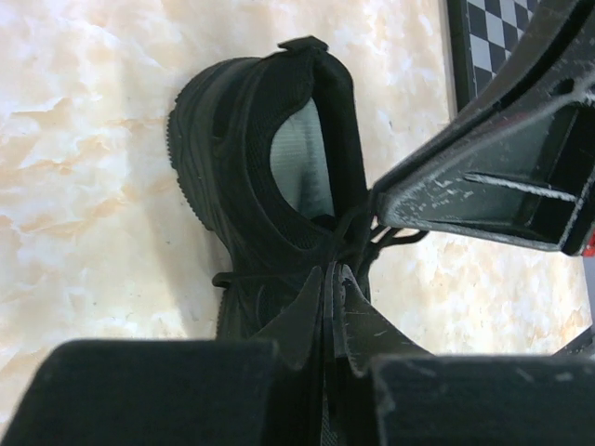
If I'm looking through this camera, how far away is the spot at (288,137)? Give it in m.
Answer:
0.238
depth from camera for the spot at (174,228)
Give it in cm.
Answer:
25.8
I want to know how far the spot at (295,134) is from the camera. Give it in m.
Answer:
0.240
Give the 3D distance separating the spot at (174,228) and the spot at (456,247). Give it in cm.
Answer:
28.5
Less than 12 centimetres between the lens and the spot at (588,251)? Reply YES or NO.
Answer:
NO
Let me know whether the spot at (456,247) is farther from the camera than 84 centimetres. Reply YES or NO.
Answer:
NO
